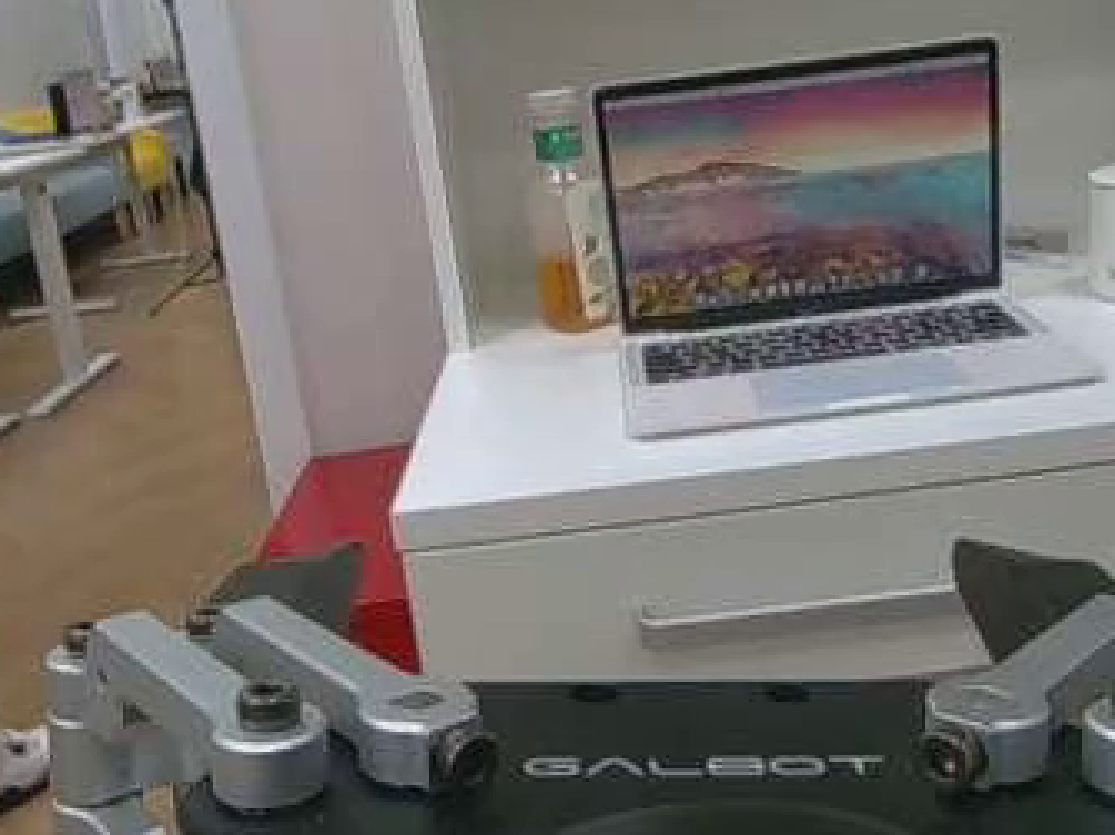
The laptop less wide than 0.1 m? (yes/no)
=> no
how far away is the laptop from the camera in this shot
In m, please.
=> 1.002 m
